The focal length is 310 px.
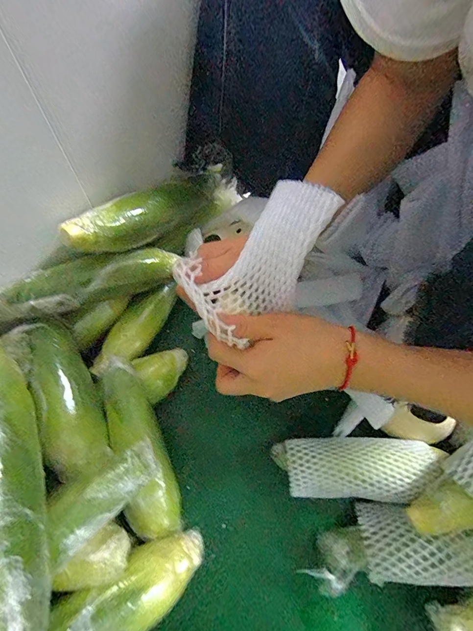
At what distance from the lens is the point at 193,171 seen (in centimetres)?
41.7

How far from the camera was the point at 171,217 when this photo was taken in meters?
0.431

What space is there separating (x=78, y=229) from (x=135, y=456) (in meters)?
0.250

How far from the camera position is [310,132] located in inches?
15.33

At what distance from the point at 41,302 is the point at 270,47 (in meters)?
0.378

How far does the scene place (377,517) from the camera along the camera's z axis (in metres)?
0.366

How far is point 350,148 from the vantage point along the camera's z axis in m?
0.308

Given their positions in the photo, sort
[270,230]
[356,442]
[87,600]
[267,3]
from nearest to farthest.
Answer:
[270,230] < [87,600] < [267,3] < [356,442]

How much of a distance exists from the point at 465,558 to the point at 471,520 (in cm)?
4.1

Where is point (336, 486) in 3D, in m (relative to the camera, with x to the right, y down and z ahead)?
(0.120, 0.204, 0.372)

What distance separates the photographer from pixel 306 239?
221mm

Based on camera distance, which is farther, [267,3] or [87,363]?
[87,363]

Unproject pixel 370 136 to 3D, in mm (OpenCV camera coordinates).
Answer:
(132, -176, 306)

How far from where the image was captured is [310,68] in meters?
0.345

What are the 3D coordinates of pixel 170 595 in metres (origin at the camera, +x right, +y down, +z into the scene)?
(-0.064, 0.272, 0.302)

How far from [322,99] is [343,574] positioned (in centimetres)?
53.1

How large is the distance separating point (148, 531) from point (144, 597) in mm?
56

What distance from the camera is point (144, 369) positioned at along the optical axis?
0.415 metres

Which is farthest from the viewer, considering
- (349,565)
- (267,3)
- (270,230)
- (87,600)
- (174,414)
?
(174,414)

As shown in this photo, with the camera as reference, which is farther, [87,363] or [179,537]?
[87,363]

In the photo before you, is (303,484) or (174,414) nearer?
(303,484)

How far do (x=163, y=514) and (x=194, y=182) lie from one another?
0.410 meters

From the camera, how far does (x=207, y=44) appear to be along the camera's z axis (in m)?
0.329
